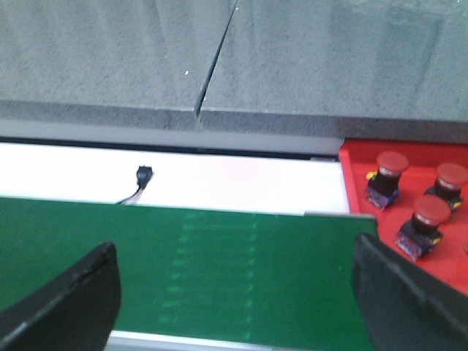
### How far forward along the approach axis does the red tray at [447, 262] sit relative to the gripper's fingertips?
Around 0.265m forward.

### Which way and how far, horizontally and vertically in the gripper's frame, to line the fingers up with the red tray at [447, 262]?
The gripper should go 0.249m right and 0.184m down.

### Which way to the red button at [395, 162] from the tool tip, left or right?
Hmm, right.

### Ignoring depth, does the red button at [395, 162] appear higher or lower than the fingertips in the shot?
In the shot, the red button at [395, 162] appears higher than the fingertips.

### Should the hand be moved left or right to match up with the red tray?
Right, I think.

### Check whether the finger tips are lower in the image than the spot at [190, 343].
No.

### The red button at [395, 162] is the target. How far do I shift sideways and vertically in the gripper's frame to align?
Go 0.197m right and 0.081m down.

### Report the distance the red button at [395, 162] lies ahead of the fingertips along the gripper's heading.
Approximately 0.325m.

